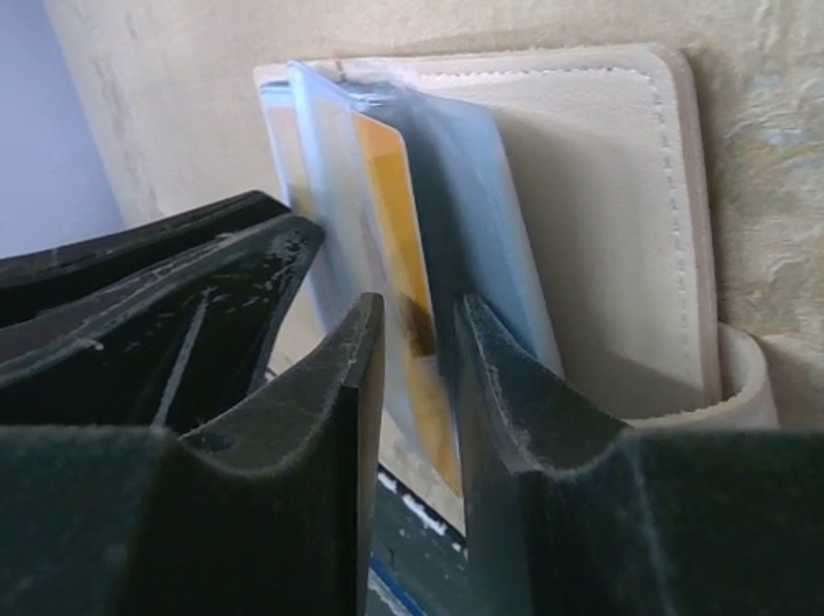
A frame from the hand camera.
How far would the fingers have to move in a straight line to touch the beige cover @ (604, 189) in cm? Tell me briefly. Around 5.4 centimeters, I'd say.
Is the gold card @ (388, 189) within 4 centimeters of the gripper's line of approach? yes
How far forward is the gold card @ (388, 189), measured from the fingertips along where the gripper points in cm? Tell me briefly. Estimated 1.3 centimeters.
